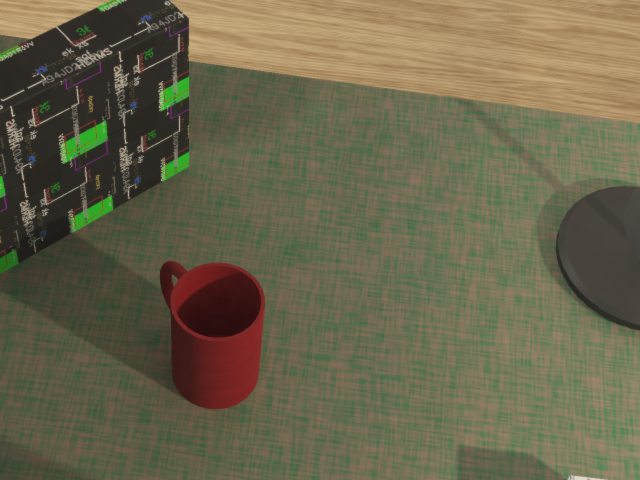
Input: Depth reading at point (x=167, y=252), in cm? Tell me briefly.
Output: Approximately 107 centimeters.
Input: What's the range from the camera to the mug at pixel (x=214, y=314), in cm? Tell me briefly.
Output: It's roughly 99 centimeters from the lens.
Input: Where along the depth axis is point (x=56, y=201), counting from the camera, in cm? Tell me briefly.
Output: Close to 102 centimeters.
